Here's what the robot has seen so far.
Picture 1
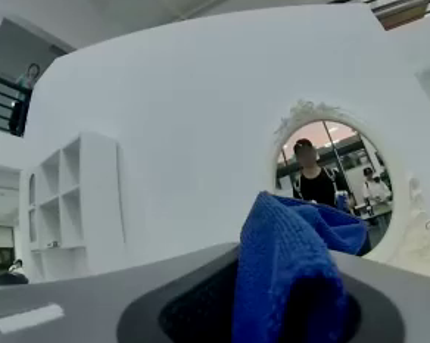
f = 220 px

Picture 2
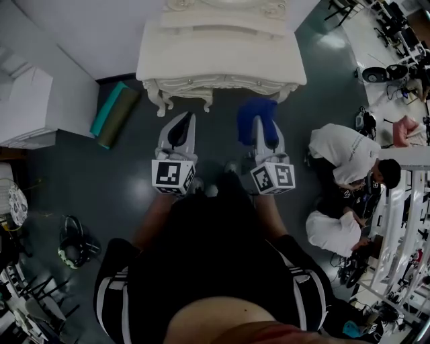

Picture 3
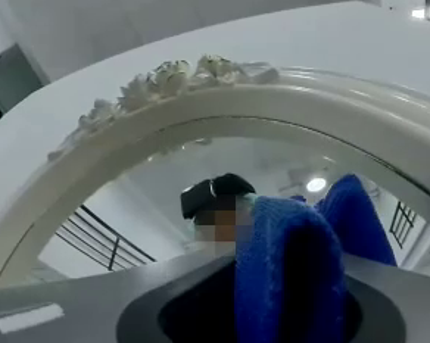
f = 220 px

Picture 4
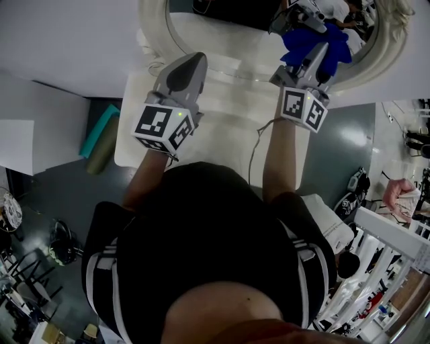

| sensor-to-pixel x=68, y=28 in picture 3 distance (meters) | 3.3 |
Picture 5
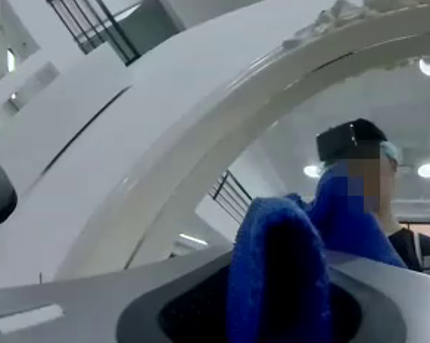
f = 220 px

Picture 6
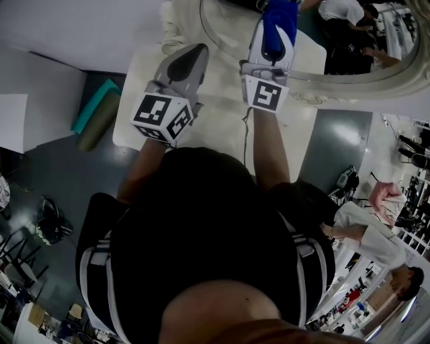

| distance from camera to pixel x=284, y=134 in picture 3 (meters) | 0.2 |
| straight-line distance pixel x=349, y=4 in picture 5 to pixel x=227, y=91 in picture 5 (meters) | 0.2 |
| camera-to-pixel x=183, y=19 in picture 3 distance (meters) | 3.4 |
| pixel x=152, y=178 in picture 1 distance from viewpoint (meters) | 1.3 |
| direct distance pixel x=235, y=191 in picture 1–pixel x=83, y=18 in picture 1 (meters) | 4.7 |
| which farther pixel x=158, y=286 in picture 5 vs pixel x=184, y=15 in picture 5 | pixel x=184, y=15 in picture 5 |
